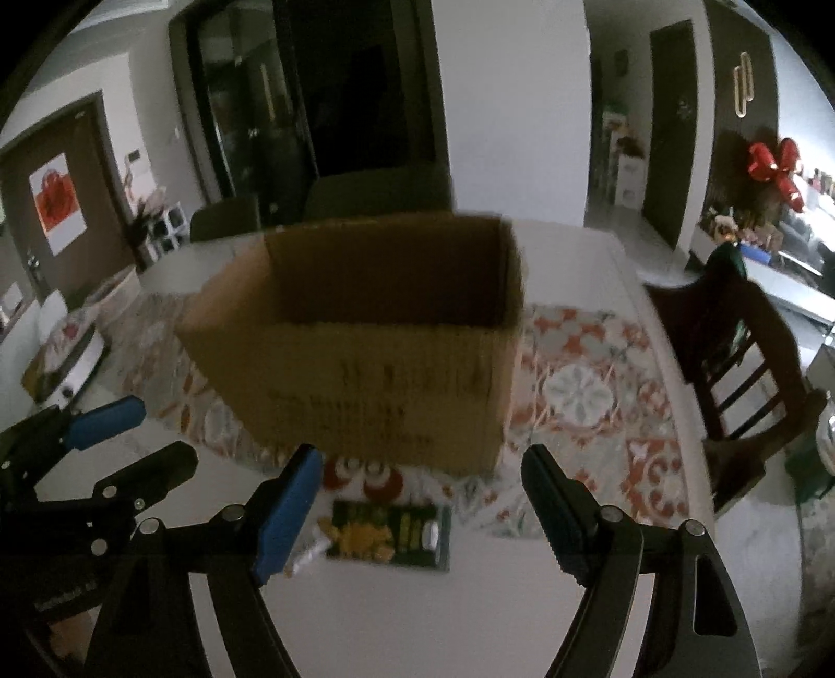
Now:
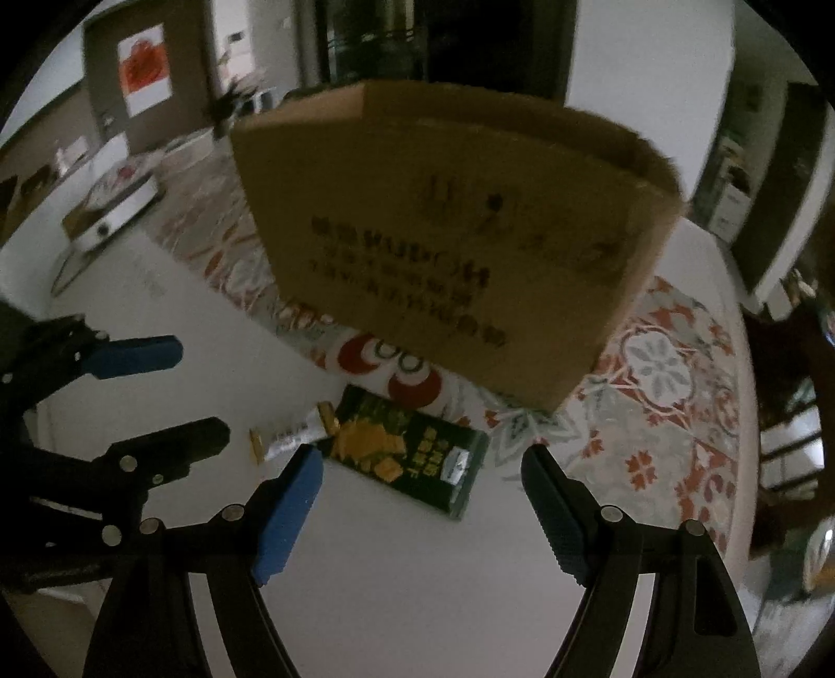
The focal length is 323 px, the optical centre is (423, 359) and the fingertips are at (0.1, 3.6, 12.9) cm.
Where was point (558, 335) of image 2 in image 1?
[466, 430]
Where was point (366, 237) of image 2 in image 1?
[310, 401]
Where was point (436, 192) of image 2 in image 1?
[348, 371]
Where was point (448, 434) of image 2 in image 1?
[418, 515]
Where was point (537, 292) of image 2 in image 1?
[440, 412]
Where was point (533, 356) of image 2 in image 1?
[457, 445]
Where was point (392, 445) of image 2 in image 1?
[381, 534]
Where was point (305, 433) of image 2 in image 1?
[316, 545]
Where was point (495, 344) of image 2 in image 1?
[427, 447]
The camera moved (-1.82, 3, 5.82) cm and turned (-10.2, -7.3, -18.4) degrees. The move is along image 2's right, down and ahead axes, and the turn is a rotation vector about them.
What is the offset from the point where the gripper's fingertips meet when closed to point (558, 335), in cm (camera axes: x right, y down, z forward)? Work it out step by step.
Same point in image 1: (466, 430)
Lens distortion: too large to triangulate
Depth ≈ 13.3 cm
Right of the camera ≈ 6.0 cm
Down from the camera ≈ -1.1 cm
From the fingertips = (right, down, depth) - fingertips = (6.0, -1.1, 13.3) - (0.1, 3.6, 12.9) = (5.9, -4.7, 0.4) cm
Would closing now pinch that exact spot? no
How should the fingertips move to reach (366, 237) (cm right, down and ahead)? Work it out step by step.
Same point in image 1: (310, 401)
Lens distortion: too large to triangulate
Depth ≈ 14.7 cm
Right of the camera ≈ -2.8 cm
Down from the camera ≈ -6.0 cm
From the fingertips = (right, down, depth) - fingertips = (-2.8, -6.0, 14.7) - (0.1, 3.6, 12.9) = (-2.9, -9.6, 1.8) cm
Would closing now pinch that exact spot? no
